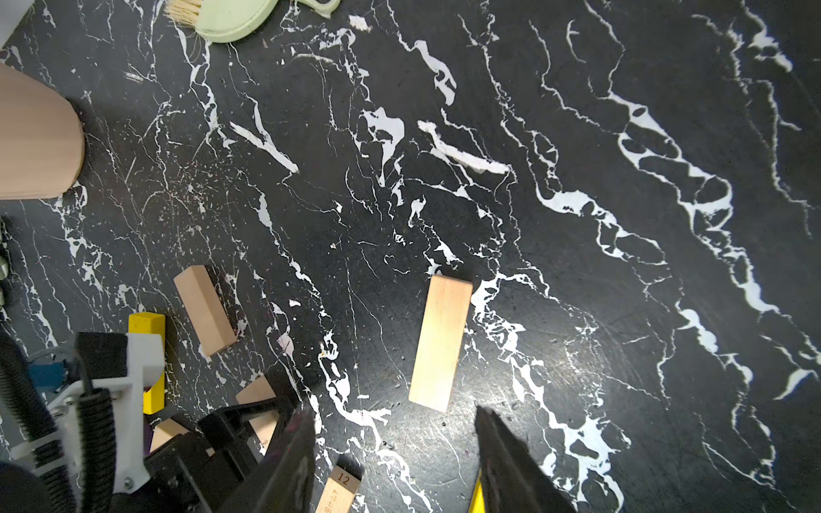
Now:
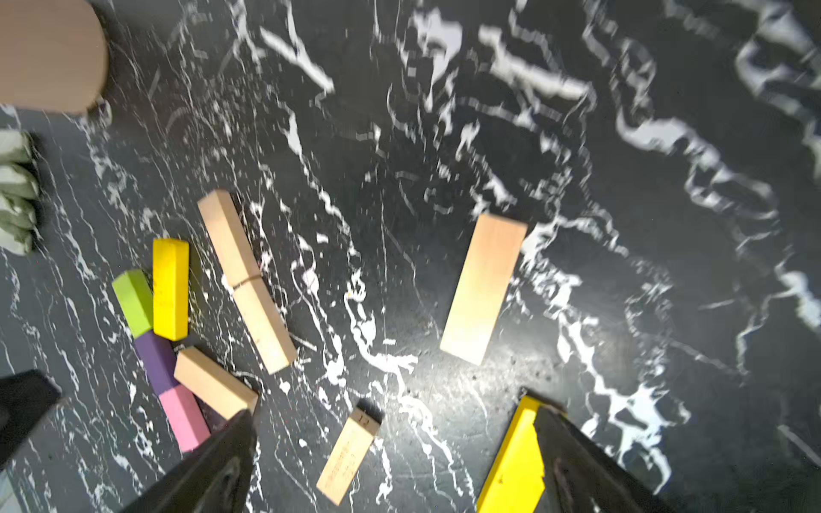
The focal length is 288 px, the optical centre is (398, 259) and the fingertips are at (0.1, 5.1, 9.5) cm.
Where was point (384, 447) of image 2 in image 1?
[366, 503]
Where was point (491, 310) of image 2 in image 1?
[450, 361]
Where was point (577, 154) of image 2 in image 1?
[507, 219]
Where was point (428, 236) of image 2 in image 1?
[390, 295]
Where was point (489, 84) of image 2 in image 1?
[431, 165]
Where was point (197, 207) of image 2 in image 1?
[173, 280]
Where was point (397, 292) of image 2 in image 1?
[366, 348]
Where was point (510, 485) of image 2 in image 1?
out of view
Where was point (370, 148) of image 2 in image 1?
[333, 220]
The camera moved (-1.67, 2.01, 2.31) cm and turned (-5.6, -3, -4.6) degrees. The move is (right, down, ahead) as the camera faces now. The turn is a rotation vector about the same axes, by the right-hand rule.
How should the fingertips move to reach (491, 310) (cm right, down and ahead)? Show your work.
Match in image 1: (450, 361)
Lens distortion: small
Corrected for the turn = (450, 361) rotated by (5.6, 3, 4.6) degrees = (457, 335)
Shift in x = 457 - 491 = -34 px
Pixels from centre = 457 - 398 = 59 px
Depth = (focal length * move right - pixels from centre * move ahead) / shift = (288 * (-1.67) - 59 * 2.31) / (-34) = (-480.96 - 136.29) / (-34) = -617.25 / (-34) = 18.2 cm
Right of the camera ~ 5.9 cm
Down from the camera ~ 3.0 cm
From the fingertips = (right, down, depth) - fingertips = (5.9, 3.0, 18.2) - (0.1, 5.1, 9.5) = (5.8, -2.1, 8.7) cm
Would closing now pinch that exact spot? no
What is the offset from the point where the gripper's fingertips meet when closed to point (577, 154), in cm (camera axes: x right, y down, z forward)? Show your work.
Match in image 1: (507, 219)
Lens distortion: small
Corrected for the turn = (507, 219) rotated by (5.6, 3, 4.6) degrees = (531, 199)
Shift in x = 531 - 577 = -46 px
Pixels from centre = 531 - 398 = 133 px
Depth = (focal length * move right - pixels from centre * move ahead) / shift = (288 * (-1.67) - 133 * 2.31) / (-46) = (-480.96 - 307.23) / (-46) = -788.19 / (-46) = 17.1 cm
Right of the camera ~ 10.7 cm
Down from the camera ~ -5.9 cm
From the fingertips = (right, down, depth) - fingertips = (10.7, -5.9, 17.1) - (0.1, 5.1, 9.5) = (10.6, -11.0, 7.6) cm
Would closing now pinch that exact spot? no
